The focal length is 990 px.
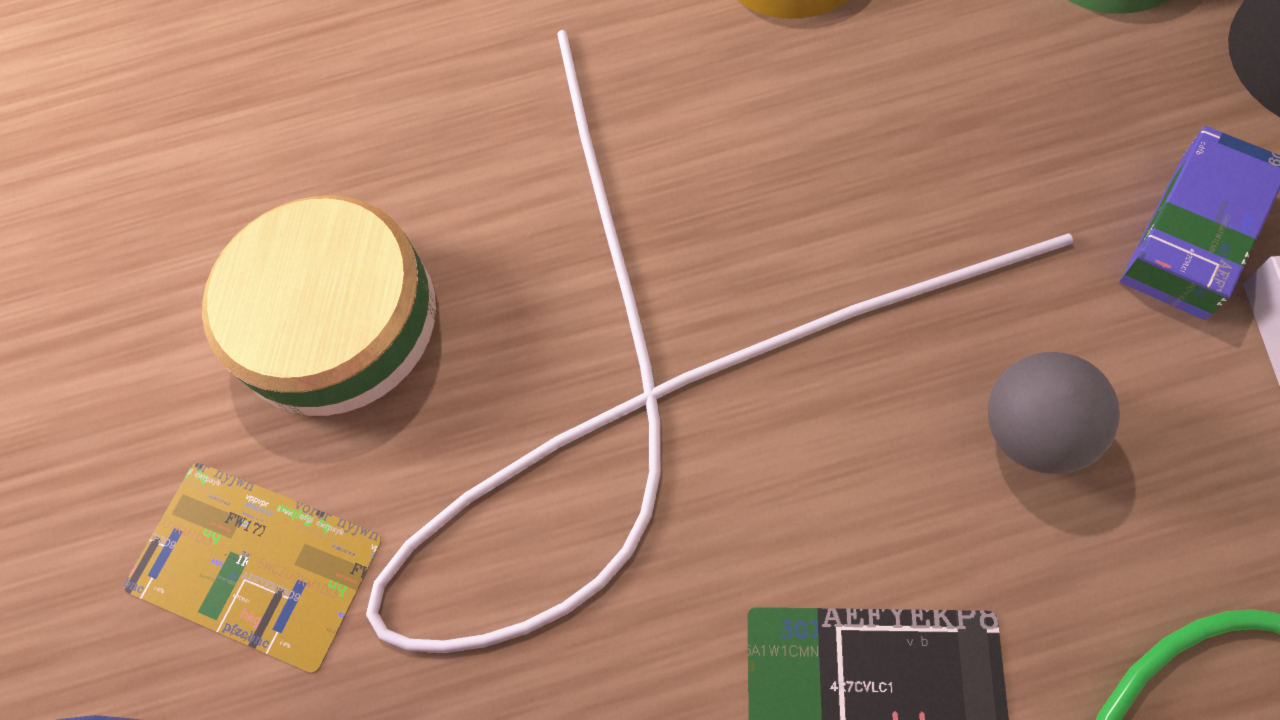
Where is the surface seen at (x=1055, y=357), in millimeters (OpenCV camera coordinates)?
(142, -1, 340)

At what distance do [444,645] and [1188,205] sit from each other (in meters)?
0.320

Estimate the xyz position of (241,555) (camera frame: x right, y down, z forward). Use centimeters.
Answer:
(-15.1, 7.4, 37.7)

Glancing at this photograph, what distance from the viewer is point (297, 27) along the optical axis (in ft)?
1.572

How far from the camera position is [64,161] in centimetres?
46.0

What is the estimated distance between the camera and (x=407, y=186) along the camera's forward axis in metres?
0.437

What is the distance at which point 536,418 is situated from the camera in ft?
1.275

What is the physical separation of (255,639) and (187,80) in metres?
0.269

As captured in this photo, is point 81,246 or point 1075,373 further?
point 81,246

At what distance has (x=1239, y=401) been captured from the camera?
1.202 ft

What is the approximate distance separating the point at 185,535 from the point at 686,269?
0.727 feet

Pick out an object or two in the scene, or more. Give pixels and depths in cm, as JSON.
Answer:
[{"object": "can", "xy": [320, 306], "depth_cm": 37.7}, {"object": "ball", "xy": [1053, 413], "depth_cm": 32.9}]

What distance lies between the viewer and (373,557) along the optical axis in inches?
14.66

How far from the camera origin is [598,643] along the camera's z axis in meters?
0.353

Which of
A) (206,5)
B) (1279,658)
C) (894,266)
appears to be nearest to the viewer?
(1279,658)

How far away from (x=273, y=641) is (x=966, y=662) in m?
0.246

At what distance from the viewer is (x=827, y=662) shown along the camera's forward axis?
0.343 meters

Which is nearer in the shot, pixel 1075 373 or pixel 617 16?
pixel 1075 373
